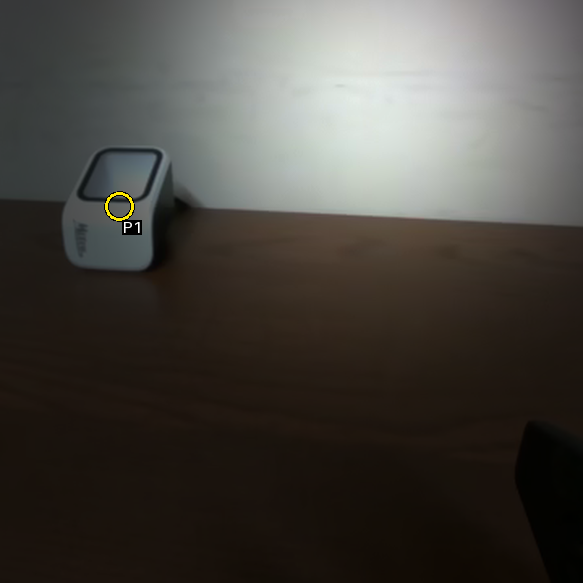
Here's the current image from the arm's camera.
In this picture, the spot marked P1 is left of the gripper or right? For alignment with the spot marked P1, the direction of travel is left.
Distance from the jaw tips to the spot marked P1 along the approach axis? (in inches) For the fingertips to be even with the spot marked P1, the arm must advance 15.4 inches.
